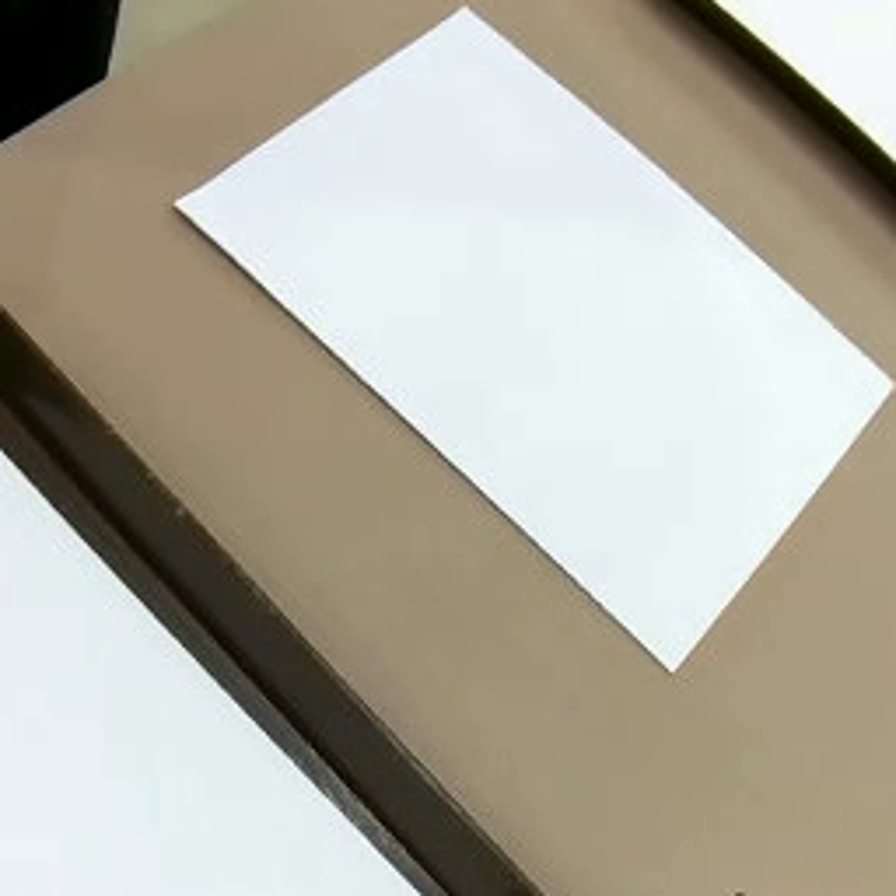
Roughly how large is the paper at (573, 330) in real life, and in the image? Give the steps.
Actual size ≈ 29.5 cm
Edges: (330, 101), (786, 531)
Size in the image = √((786 − 330)² + (531 − 101)²) = 627 px
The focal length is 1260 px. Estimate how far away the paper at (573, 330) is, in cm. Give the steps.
Depth = focal length × actual size ÷ size in the image = 1260 × 29.5 ÷ 627 = 59.3 cm
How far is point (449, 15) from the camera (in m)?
0.62
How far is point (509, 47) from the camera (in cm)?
61.9
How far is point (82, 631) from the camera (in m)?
0.47
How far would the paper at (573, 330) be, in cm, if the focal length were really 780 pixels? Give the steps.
Depth = focal length × actual size ÷ size in the image = 780 × 29.5 ÷ 627 = 36.7 cm
